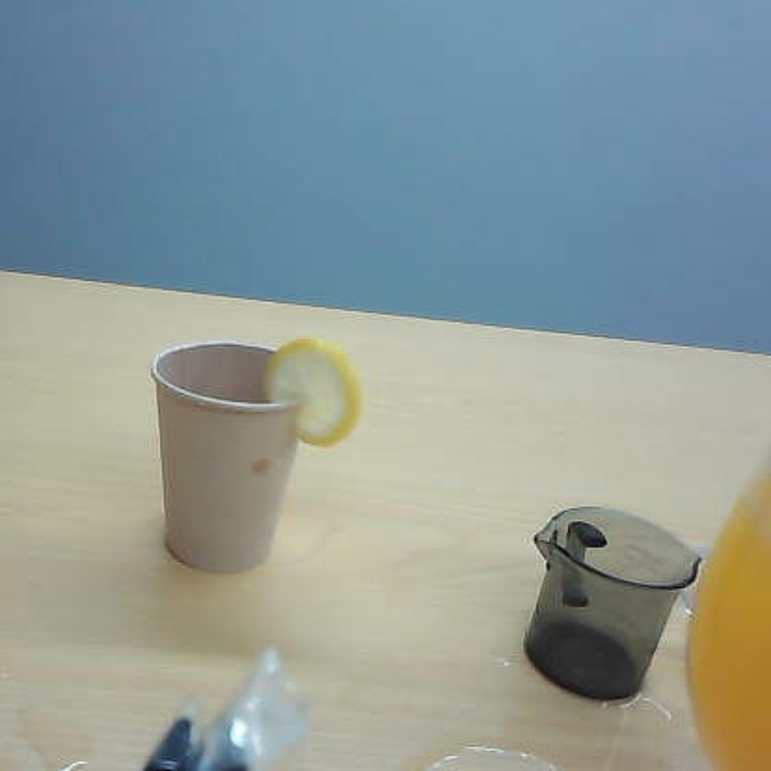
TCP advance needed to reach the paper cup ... 9.8 inches
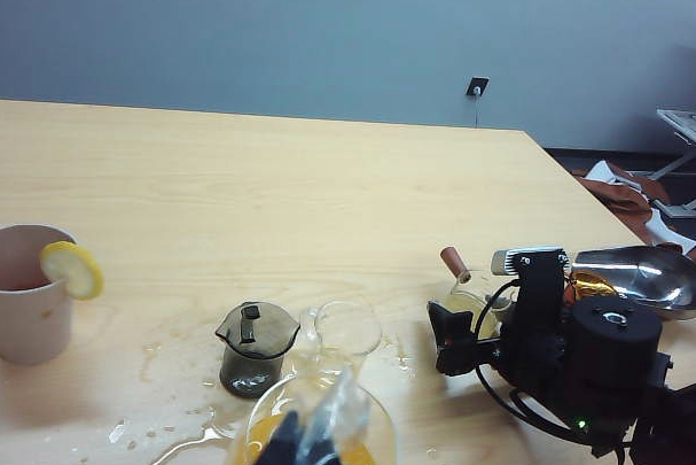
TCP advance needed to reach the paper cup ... 8.9 inches
